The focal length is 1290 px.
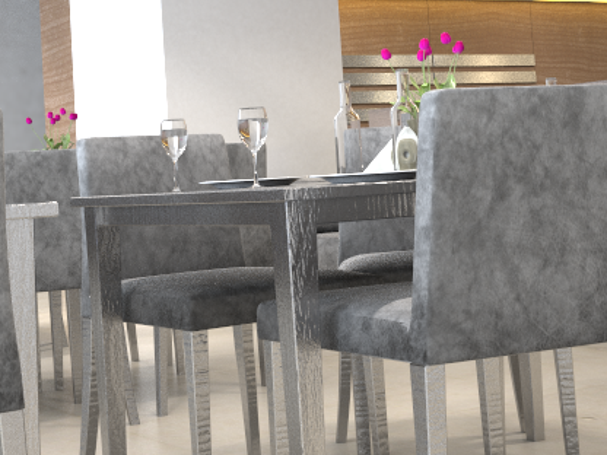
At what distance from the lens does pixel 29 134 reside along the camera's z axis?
11.6m

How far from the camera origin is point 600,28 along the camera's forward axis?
36.4ft

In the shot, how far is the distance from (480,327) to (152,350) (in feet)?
11.1

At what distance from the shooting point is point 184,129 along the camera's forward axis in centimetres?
247

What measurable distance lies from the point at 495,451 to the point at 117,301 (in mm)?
757

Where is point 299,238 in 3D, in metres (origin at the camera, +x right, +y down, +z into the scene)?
(-0.01, 0.02, 1.94)

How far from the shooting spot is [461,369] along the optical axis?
4271mm

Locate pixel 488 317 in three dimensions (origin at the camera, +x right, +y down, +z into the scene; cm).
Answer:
(26, 12, 186)

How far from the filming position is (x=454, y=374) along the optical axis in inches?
165

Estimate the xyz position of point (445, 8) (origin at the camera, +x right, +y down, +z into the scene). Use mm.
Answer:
(1120, -1729, 10160)

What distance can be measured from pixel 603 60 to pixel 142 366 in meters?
7.41

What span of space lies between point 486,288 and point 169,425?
6.07 ft

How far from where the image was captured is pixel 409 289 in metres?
2.06

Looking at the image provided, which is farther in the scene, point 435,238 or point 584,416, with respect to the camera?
point 584,416

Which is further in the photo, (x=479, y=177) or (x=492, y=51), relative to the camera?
(x=492, y=51)

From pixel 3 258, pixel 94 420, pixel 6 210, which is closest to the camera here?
pixel 3 258

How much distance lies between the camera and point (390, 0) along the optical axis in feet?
32.3

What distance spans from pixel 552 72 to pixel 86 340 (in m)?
8.59

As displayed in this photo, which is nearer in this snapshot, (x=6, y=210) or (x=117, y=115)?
(x=6, y=210)

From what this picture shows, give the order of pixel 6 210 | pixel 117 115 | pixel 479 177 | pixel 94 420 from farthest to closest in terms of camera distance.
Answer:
pixel 117 115 > pixel 94 420 > pixel 479 177 > pixel 6 210

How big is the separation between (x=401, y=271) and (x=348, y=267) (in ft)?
0.48

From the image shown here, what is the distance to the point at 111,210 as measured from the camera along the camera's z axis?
246 cm

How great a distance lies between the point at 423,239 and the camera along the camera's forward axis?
182cm
